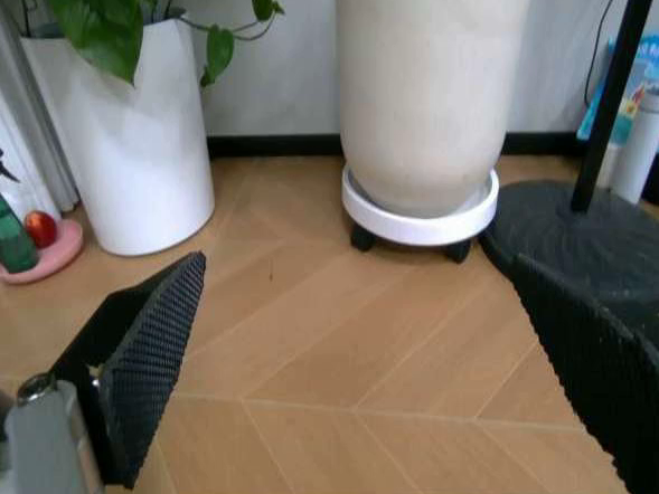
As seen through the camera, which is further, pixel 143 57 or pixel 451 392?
pixel 143 57

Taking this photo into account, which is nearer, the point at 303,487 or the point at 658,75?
the point at 303,487

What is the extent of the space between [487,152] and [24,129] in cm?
120.3

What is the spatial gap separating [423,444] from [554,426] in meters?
0.219

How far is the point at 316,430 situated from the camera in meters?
0.606

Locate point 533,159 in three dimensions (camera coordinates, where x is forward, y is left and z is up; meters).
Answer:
(1.253, -0.698, 0.226)

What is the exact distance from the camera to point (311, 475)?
0.553 metres

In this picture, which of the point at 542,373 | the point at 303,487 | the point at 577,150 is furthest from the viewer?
the point at 577,150

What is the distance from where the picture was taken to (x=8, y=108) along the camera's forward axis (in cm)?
91.0

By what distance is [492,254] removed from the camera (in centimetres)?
88.1

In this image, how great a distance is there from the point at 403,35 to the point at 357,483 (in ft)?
1.921

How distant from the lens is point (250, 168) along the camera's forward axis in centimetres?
130.4

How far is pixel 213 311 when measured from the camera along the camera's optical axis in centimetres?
81.1

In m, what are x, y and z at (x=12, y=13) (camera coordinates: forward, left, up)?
(0.926, 0.835, 0.461)

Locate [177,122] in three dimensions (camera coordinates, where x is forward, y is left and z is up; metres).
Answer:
(0.898, 0.383, 0.236)

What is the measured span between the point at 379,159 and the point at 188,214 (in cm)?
54.5

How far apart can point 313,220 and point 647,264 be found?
0.780 metres

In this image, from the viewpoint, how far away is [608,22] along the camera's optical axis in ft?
3.653

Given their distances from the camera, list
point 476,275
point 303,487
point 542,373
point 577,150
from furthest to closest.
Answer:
point 577,150
point 476,275
point 542,373
point 303,487

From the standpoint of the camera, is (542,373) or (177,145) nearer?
(542,373)

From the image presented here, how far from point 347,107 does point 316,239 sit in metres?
0.284

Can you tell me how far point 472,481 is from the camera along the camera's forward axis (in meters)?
0.542

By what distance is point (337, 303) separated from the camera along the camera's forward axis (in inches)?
32.04
